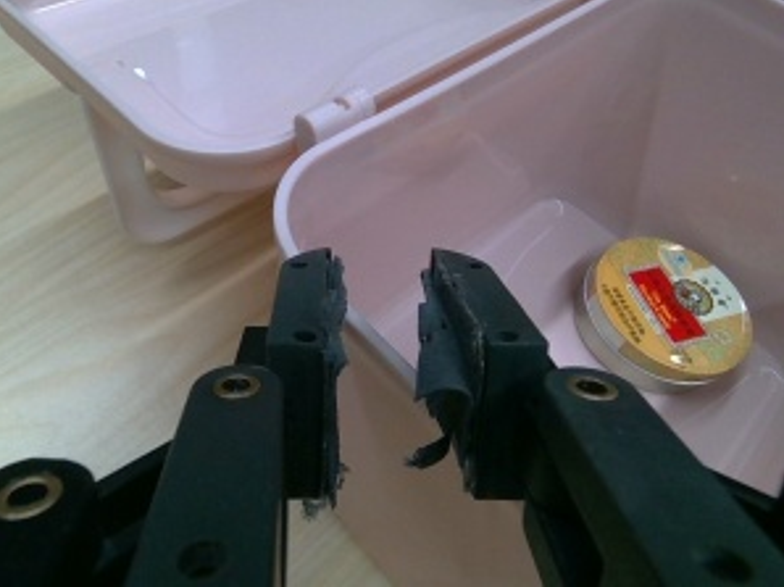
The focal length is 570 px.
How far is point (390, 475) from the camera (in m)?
0.127
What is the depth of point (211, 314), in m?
0.249
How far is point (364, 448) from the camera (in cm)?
13.2
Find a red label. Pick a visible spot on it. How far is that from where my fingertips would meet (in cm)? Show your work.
Where the fingertips would meet: at (382, 309), depth ≈ 11.4 cm
Red label: at (669, 311), depth ≈ 24.5 cm
Ahead = object depth - fingertip depth = 24.5 - 11.4 = 13.1 cm
Right of the fingertips ≈ 13.5 cm
Down from the fingertips ≈ 1.0 cm
Total distance = √(ahead² + right² + down²) = √(13.1² + 13.5² + 1.0²) = 18.8 cm
